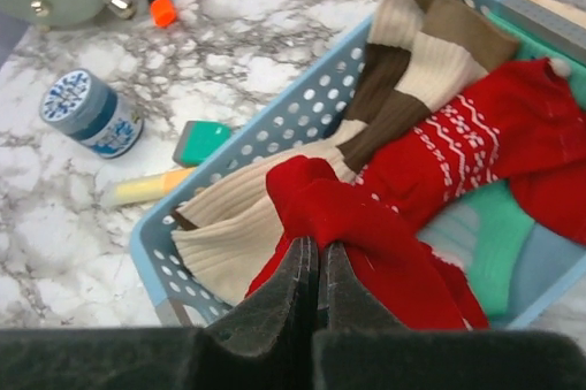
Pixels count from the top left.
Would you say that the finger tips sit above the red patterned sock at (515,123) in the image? No.
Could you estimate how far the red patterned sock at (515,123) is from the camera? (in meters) 0.277 meters.
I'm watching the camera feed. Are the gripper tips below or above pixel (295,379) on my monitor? Above.
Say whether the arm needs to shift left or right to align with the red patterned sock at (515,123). Right.
